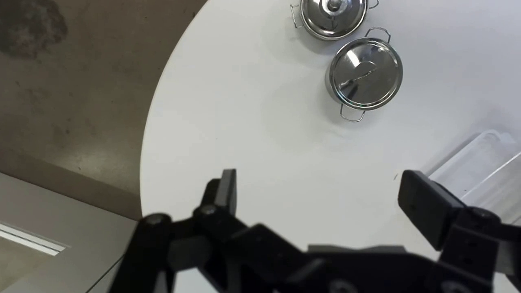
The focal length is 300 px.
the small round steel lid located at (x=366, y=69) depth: 41.2 centimeters
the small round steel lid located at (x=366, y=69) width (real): 9.6 centimeters
